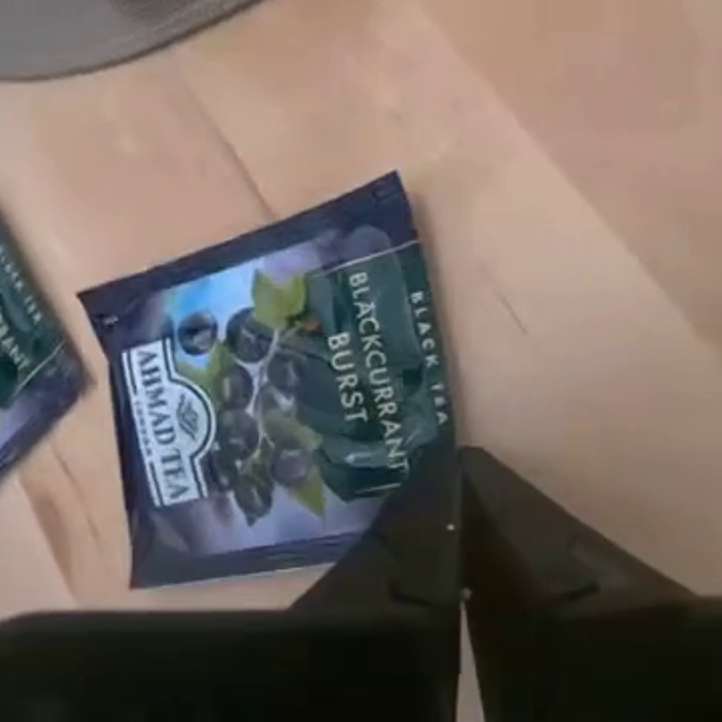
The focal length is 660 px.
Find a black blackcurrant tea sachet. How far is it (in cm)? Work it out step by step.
Location: (271, 341)
Edges: (246, 235), (305, 565)
Size in the image = √((305 - 246)² + (565 - 235)²) = 335 px
Actual size ≈ 6.5 cm
Depth = focal length · actual size / size in the image = 660 · 6.5 / 335 = 12.8 cm
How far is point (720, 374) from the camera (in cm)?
9.9
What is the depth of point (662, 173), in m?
0.10
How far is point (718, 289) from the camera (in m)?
0.10
